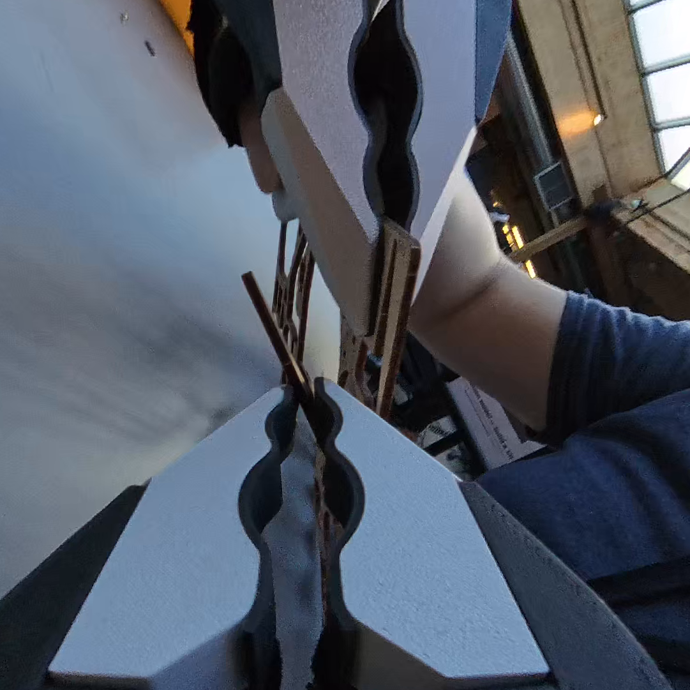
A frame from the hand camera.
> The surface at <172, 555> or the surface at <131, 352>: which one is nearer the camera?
surface at <172, 555>
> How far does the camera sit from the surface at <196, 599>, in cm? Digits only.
6.7
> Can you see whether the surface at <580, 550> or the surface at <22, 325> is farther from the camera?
surface at <580, 550>
